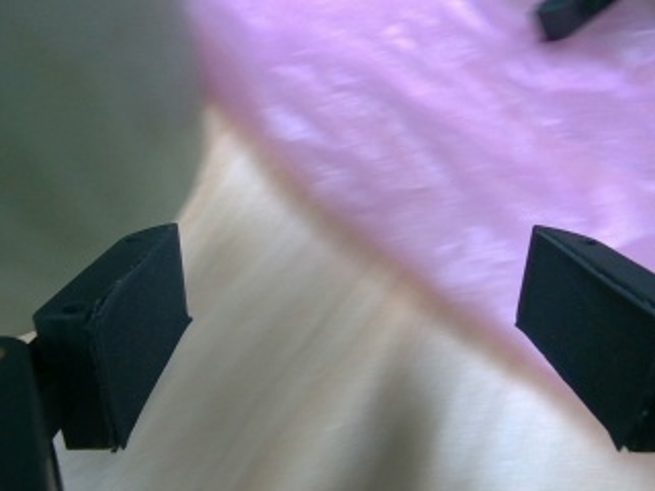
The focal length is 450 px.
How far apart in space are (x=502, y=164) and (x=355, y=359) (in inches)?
3.86

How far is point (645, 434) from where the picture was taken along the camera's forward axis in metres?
0.065

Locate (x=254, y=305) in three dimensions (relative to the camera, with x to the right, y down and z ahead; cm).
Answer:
(-2.4, 2.0, 14.4)

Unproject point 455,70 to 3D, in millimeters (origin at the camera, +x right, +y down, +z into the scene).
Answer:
(58, -80, 203)

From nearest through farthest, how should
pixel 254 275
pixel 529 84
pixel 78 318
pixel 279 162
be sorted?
pixel 78 318
pixel 254 275
pixel 279 162
pixel 529 84

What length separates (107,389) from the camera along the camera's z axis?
67 mm

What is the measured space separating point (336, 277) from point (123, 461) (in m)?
0.082

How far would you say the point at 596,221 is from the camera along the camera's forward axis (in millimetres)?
164

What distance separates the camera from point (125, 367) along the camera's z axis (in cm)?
7.2

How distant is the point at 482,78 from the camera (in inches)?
7.88

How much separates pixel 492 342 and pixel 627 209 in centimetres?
7.8

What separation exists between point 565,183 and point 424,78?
75 millimetres

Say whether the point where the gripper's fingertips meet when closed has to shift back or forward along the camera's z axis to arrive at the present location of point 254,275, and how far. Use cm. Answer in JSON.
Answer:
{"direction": "forward", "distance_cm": 3.5}

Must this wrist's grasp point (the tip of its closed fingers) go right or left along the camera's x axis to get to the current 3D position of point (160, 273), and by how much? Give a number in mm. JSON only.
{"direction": "left", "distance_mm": 39}

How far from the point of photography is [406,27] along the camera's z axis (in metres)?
0.218

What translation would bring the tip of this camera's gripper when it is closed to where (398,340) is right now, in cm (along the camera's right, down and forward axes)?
(1.5, 2.2, 2.6)

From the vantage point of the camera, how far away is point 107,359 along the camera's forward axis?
0.067m

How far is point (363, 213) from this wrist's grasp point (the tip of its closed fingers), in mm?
53

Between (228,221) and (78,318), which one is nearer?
(78,318)

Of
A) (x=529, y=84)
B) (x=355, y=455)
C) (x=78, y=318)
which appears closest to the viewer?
(x=78, y=318)

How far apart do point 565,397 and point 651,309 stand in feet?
0.273

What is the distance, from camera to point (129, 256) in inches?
3.14

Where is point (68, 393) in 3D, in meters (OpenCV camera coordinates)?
(-0.040, 0.023, 0.066)

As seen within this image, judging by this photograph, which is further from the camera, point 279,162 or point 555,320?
point 279,162

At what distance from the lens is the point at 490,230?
0.160 meters

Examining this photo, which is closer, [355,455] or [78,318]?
[78,318]
